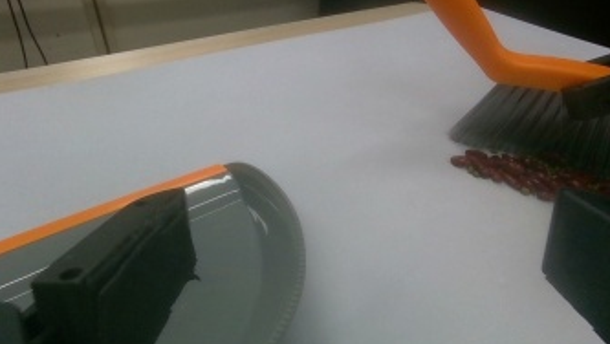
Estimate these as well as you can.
Input: What's the camera-distance offset of the dark bristles at (557,134) beyond the pan at (215,262)?
Output: 104 millimeters
Input: What's the camera-distance offset of pixel (77,132) beyond pixel (321,198)?
Output: 48 millimeters
Input: What's the camera-distance offset of pixel (43,32) beyond pixel (173,85)?
Output: 853 millimeters
Input: What's the camera-distance offset of pixel (59,0) beyond pixel (308,247)?
Output: 993 millimeters
Input: Measure the straight-line distance from the pan at (215,262) to the dark bristles at (557,134).
Output: 282 millimeters
